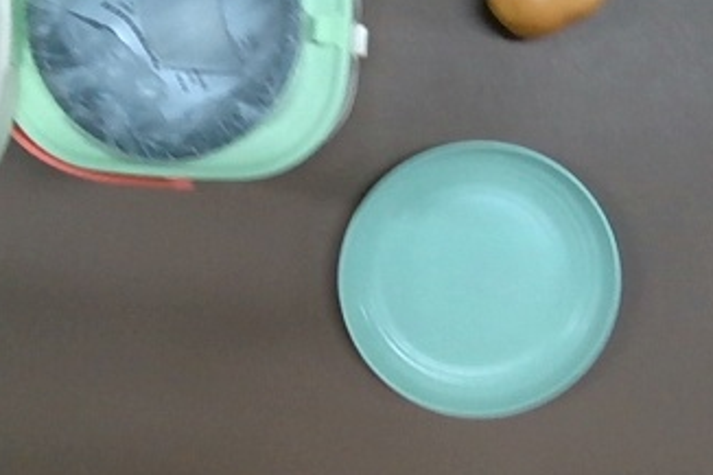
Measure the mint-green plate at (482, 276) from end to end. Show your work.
Actual size ≈ 20.2 cm
Opposite edges: (380, 180), (579, 379)
Apparent size = √((579 - 380)² + (379 - 180)²) = 281 px
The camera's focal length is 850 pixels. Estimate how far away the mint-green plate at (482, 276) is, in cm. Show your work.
Distance from the camera = focal length × actual size / apparent size = 850 × 20.2 / 281 = 61.1 cm
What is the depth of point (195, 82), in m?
0.42
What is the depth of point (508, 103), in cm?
59.4
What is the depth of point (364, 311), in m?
0.61
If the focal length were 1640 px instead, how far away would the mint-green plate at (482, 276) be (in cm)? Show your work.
Distance from the camera = focal length × actual size / apparent size = 1640 × 20.2 / 281 = 117.9 cm
